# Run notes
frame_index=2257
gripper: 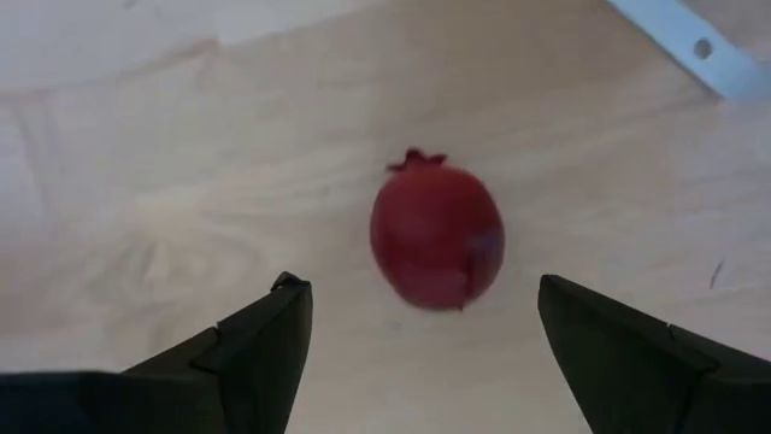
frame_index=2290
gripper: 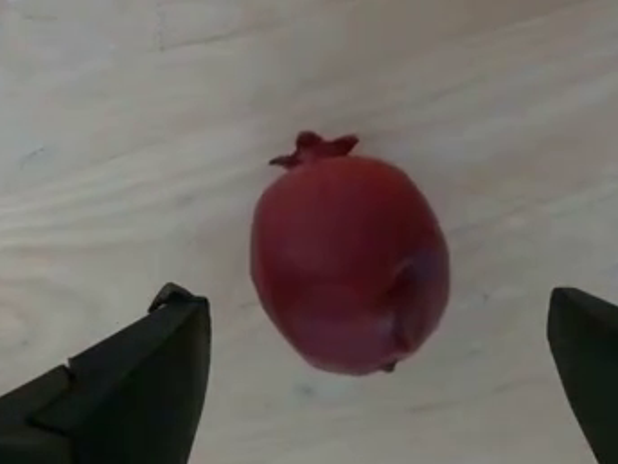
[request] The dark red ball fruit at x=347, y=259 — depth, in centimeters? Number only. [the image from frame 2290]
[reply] 12.0
